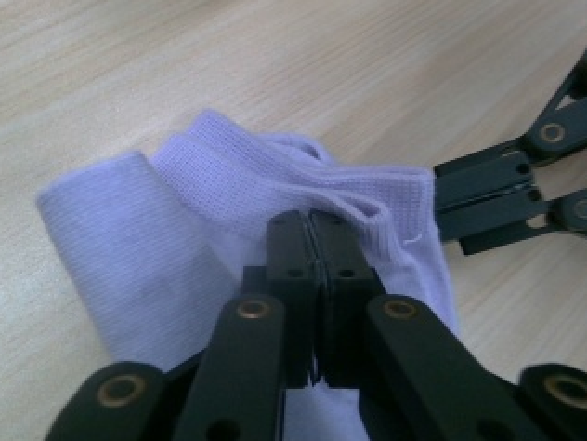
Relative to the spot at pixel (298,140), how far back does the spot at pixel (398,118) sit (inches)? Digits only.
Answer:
1.7
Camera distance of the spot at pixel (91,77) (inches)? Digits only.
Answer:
4.5
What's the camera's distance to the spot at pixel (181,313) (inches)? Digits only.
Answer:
3.3
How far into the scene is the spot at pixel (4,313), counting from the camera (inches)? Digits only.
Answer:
3.8
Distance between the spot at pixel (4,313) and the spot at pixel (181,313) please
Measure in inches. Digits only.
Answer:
2.0
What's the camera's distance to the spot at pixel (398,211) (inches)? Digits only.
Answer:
3.7
